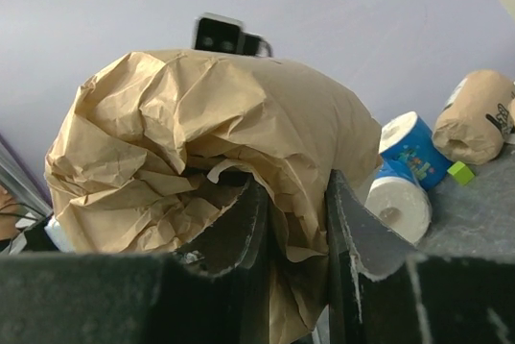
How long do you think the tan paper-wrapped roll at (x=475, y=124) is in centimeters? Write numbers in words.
fifteen centimetres
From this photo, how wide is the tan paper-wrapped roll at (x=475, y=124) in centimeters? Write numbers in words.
nine centimetres
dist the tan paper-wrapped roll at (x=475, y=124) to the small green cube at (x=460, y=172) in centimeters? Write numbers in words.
eight centimetres
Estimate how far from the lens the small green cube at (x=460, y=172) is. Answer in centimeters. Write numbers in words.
sixty-one centimetres
